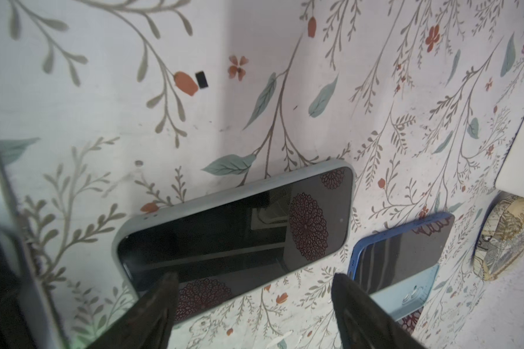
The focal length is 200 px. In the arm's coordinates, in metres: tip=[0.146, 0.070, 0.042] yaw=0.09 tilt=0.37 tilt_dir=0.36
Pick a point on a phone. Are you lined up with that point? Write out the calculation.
Phone: at (239, 236)
Going straight down, the gripper lands at: (237, 247)
Error right in the picture ≈ 0.002 m
Error up in the picture ≈ 0.007 m
Picture right, in the arm's axes = (cos(yaw), sin(yaw)) = (cos(0.09), sin(0.09)) = (0.996, 0.090)
Picture up, in the arm's axes = (-sin(yaw), cos(yaw)) = (-0.090, 0.996)
Move = error right * picture right + error up * picture up = 0.002 * (0.996, 0.090) + 0.007 * (-0.090, 0.996) = (0.001, 0.007) m
Goal = tip + move = (0.146, 0.070) + (0.001, 0.007) = (0.147, 0.077) m
Length of the move = sqrt(0.001^2 + 0.007^2) = 0.007 m
Lined up (within 0.02 m)? 0.007 < 0.02, so yes
